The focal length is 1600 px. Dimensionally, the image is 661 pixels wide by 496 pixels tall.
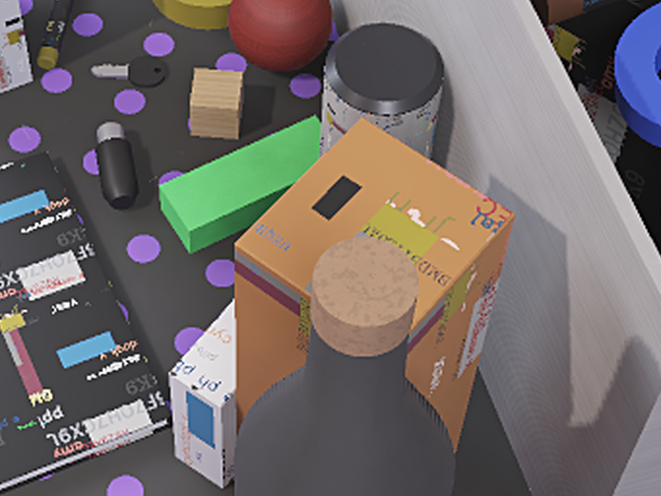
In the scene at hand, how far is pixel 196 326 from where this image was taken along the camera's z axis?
792 millimetres

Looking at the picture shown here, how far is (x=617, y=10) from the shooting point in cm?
71.6

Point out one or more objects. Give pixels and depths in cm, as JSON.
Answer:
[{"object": "pen", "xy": [61, 8], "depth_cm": 88.9}, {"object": "block", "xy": [239, 185], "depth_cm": 81.5}]

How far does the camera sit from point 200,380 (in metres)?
0.681

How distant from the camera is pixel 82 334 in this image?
2.538 feet

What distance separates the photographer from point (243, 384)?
666mm

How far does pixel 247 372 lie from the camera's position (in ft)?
2.150

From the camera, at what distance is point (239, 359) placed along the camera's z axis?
25.64 inches
